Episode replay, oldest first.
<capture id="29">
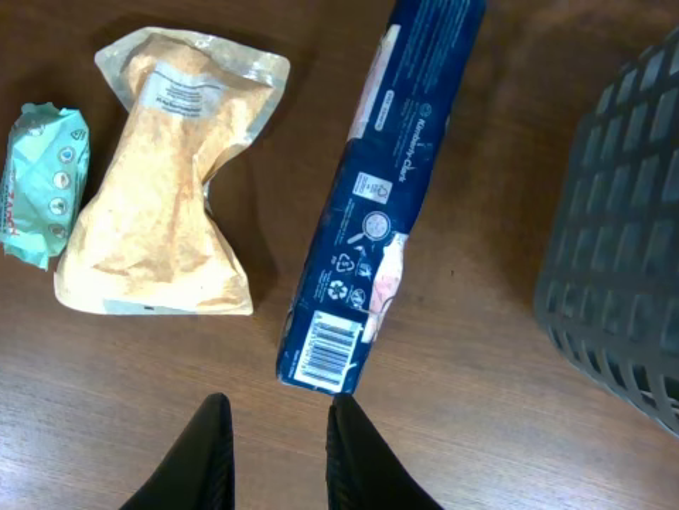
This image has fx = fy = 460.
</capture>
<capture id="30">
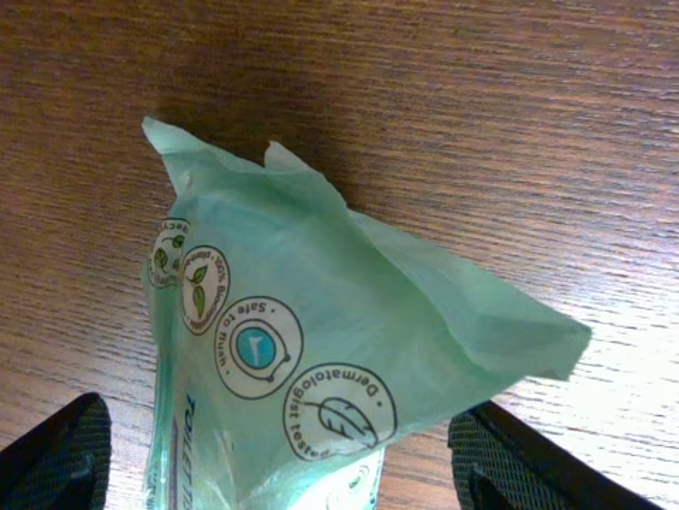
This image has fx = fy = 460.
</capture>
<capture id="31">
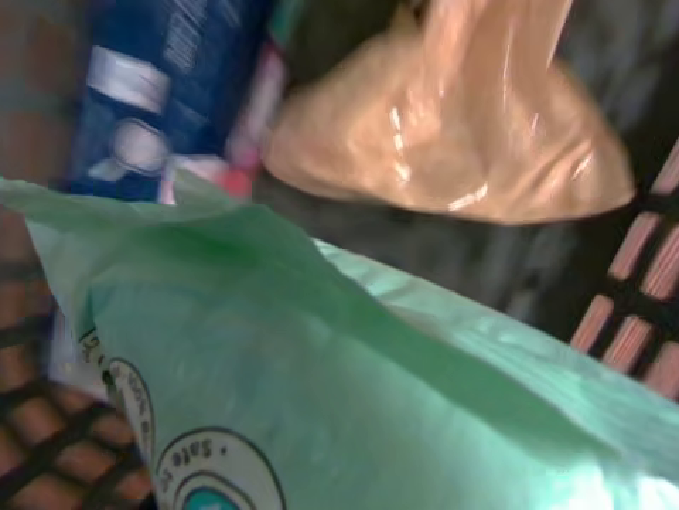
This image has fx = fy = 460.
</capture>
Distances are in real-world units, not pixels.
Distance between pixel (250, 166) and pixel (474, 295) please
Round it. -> The direct distance between pixel (250, 166) and pixel (474, 295) works out to 0.13 metres.
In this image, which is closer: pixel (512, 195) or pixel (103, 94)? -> Between pixel (512, 195) and pixel (103, 94), the lens is nearest to pixel (103, 94).
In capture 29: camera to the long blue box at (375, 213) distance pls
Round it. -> The depth at the long blue box at (375, 213) is 0.29 metres.
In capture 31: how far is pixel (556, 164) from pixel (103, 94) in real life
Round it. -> The estimated distance from pixel (556, 164) to pixel (103, 94) is 0.18 metres.
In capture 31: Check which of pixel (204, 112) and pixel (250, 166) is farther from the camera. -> Of pixel (204, 112) and pixel (250, 166), the more distant from the viewpoint is pixel (250, 166).
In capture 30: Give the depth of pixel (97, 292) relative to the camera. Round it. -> The camera is separated from pixel (97, 292) by 0.12 metres.
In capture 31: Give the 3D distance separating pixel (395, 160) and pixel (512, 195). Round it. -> Measured point to point, pixel (395, 160) and pixel (512, 195) are 0.05 metres apart.
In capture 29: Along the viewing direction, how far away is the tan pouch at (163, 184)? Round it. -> Along the camera's viewing axis, the tan pouch at (163, 184) is 0.32 metres out.
